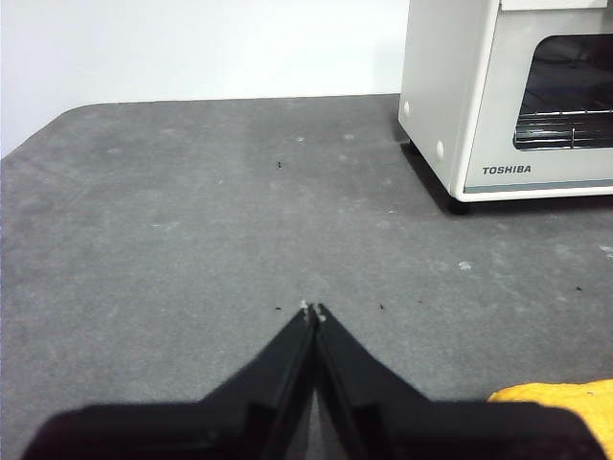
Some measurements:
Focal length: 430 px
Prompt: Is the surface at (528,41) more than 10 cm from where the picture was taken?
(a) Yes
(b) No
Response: a

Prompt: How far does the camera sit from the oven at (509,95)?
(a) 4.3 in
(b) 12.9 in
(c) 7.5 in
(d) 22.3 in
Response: b

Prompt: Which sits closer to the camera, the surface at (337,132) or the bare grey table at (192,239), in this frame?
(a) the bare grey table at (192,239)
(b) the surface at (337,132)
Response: a

